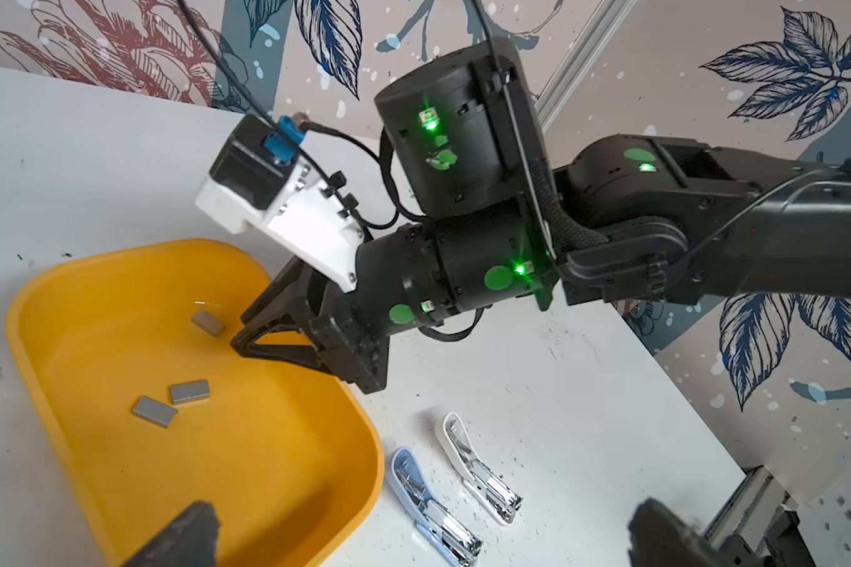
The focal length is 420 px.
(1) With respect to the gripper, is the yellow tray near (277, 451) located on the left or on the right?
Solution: That's left.
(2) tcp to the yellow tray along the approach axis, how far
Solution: Looks like 18.3 centimetres.
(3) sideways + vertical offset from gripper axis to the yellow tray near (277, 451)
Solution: Go 11.2 centimetres left and 17.7 centimetres down.
